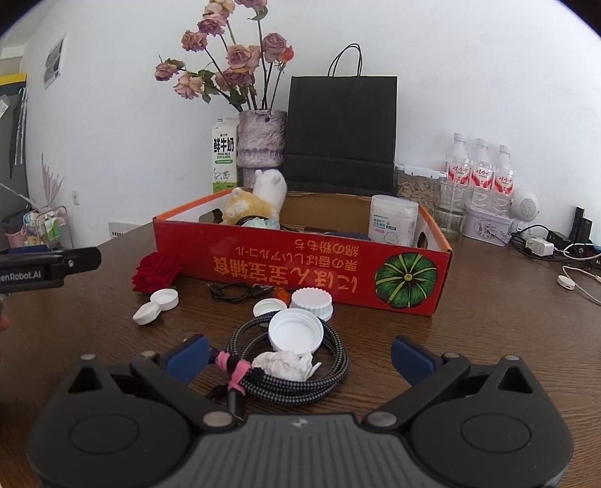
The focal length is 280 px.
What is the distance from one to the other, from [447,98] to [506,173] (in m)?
0.230

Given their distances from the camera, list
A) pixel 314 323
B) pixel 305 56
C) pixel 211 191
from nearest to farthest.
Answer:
pixel 314 323
pixel 305 56
pixel 211 191

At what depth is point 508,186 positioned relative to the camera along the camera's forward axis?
0.505 m

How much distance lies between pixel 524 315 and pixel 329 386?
0.868 ft

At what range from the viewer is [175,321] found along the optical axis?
0.783 feet

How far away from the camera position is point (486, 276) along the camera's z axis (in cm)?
35.0

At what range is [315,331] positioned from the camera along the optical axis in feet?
0.671

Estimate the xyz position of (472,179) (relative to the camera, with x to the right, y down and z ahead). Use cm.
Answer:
(39.8, -21.4, 53.7)

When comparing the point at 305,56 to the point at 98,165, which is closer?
the point at 305,56

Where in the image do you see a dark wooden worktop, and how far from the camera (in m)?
(488, 319), 0.250 m

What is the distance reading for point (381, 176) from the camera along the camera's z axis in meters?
0.555

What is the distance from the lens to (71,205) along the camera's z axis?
121.3cm

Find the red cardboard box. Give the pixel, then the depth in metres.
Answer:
(301, 263), 0.266 metres

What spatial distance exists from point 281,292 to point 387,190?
1.328 ft

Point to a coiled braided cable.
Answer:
(340, 361)

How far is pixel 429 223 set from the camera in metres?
0.328

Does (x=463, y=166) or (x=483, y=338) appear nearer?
(x=483, y=338)

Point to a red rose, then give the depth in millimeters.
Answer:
(156, 272), 268 millimeters

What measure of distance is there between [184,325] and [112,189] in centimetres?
116.6

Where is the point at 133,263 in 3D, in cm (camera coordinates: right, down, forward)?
(-24.2, -1.1, 35.1)

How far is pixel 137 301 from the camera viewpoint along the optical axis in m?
0.264
